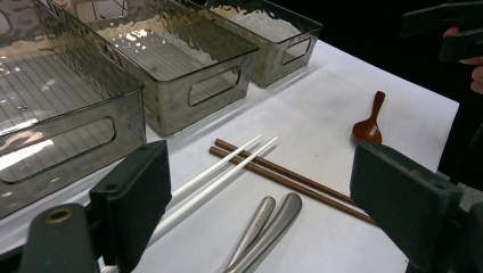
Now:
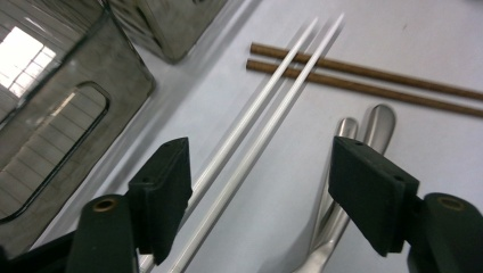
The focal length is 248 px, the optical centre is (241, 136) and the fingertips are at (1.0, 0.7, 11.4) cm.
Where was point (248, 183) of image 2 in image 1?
[185, 223]
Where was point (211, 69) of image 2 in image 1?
[185, 147]
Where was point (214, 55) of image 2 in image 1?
[191, 140]
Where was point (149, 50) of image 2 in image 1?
[150, 126]
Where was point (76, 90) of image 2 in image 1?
[99, 120]
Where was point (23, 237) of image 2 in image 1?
out of view
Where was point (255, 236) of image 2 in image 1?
[178, 264]
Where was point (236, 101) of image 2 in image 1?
[195, 169]
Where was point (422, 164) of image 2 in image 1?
[317, 240]
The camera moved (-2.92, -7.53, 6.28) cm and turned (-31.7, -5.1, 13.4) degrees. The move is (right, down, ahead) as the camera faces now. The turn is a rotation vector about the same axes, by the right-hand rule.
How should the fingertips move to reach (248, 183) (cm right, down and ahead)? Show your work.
Same point in image 1: (185, 223)
Lens distortion: small
Without the rotation = (185, 223) rotated by (31.7, 5.1, -13.4) degrees = (215, 90)
Shift in y = 90 - 183 = -93 px
Pixels from centre = 90 - 136 = -46 px
Depth = (focal length * move down - pixels from centre * move ahead) / shift = (248 * (-7.53) - (-46) * 6.28) / (-93) = (-1867.44 - (-288.88)) / (-93) = -1578.56 / (-93) = 17.0 cm
Right of the camera = (x - centre x) * depth / focal length = (248 - 241) * 17.0 / 248 = 0.5 cm
Down from the camera = (y - centre y) * depth / focal length = (183 - 136) * 17.0 / 248 = 3.2 cm
From the fingertips = (right, down, depth) - fingertips = (0.5, 3.2, 17.0) - (1.0, 0.7, 11.4) = (-0.5, 2.5, 5.6) cm
Between the fingers? no
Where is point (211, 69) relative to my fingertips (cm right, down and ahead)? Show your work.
Same point in image 1: (185, 147)
Lens distortion: small
Without the rotation = (185, 147) rotated by (31.7, 5.1, -13.4) degrees = (190, 13)
Shift in y = 13 - 69 = -56 px
Pixels from centre = 13 - 136 = -123 px
Depth = (focal length * move down - pixels from centre * move ahead) / shift = (248 * (-7.53) - (-123) * 6.28) / (-56) = (-1867.44 - (-772.44)) / (-56) = -1095 / (-56) = 19.6 cm
Right of the camera = (x - centre x) * depth / focal length = (211 - 241) * 19.6 / 248 = -2.4 cm
Down from the camera = (y - centre y) * depth / focal length = (69 - 136) * 19.6 / 248 = -5.3 cm
From the fingertips = (right, down, depth) - fingertips = (-2.4, -5.3, 19.6) - (1.0, 0.7, 11.4) = (-3.4, -6.0, 8.2) cm
Between the fingers? no
